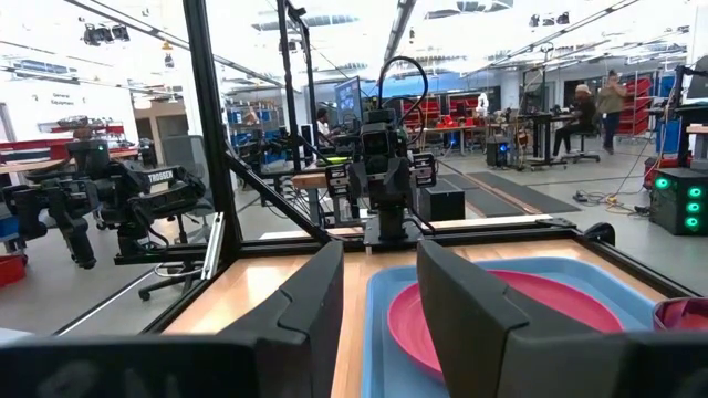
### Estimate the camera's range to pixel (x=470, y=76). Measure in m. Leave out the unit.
5.37

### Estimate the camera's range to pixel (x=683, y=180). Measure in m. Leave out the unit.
2.79

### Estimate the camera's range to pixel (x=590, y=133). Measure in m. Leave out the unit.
5.09

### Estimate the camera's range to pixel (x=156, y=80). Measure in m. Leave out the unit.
4.89

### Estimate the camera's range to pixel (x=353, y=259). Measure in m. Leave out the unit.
0.71

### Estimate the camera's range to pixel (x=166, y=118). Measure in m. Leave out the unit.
4.83

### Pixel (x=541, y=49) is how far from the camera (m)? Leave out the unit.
5.29

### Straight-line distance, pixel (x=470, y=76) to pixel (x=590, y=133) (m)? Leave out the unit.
1.88

